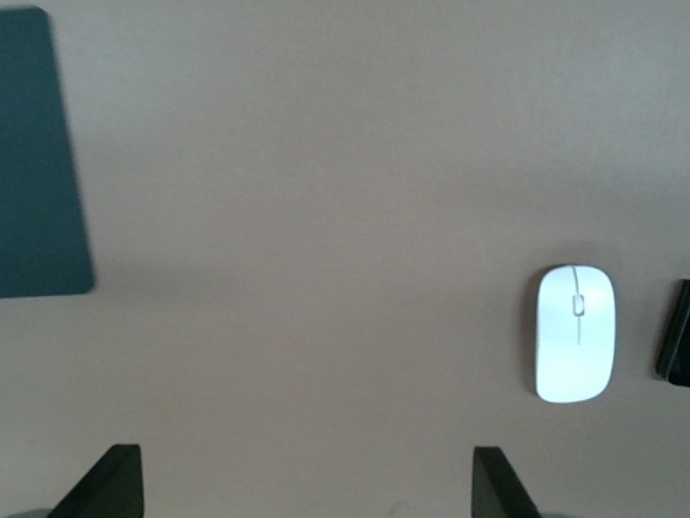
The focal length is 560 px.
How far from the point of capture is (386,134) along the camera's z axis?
40.4 cm

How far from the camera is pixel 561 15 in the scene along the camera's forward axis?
0.386 meters

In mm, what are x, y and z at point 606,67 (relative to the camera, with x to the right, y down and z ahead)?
(183, -134, 394)

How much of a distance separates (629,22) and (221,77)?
0.938 ft

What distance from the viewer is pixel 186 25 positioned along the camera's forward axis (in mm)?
387

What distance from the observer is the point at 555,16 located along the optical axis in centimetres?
38.6

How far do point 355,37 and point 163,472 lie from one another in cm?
37.7

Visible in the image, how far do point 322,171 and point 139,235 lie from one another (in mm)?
146

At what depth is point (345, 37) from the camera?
0.389 m

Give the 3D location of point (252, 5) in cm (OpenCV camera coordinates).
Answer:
(-6.3, -17.4, 38.4)

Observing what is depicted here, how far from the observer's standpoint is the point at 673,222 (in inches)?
16.56

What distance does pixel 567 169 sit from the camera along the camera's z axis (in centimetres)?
41.0

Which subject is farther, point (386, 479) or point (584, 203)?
point (386, 479)

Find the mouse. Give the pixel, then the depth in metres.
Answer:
(574,333), 0.414 metres

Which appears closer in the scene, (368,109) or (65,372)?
(368,109)

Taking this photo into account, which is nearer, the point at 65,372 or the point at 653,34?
the point at 653,34

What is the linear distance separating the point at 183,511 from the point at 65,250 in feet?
0.789

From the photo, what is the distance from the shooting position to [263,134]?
40.4 centimetres
